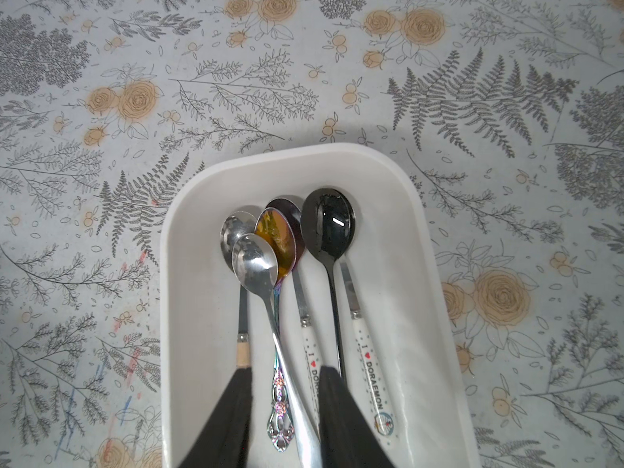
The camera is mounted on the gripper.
fingertips—the silver spoon seen at column 255, row 261 distance?
A) 8 cm B) 12 cm C) 5 cm D) 4 cm
B)
State the distance between the gripper fingertips and the black spoon seen at column 326, row 209.
A) 7 cm B) 13 cm
B)
I'm trying to aim at the white printed handle seen at column 384, row 424 — tell me the sideways and up/down shift.
A) left by 7 cm / up by 10 cm B) right by 7 cm / up by 10 cm C) left by 7 cm / down by 10 cm D) right by 7 cm / down by 10 cm
D)
Along the approach direction, how far must the gripper still advance to reach the white printed handle seen at column 384, row 424?
A) 8 cm B) 5 cm
B)
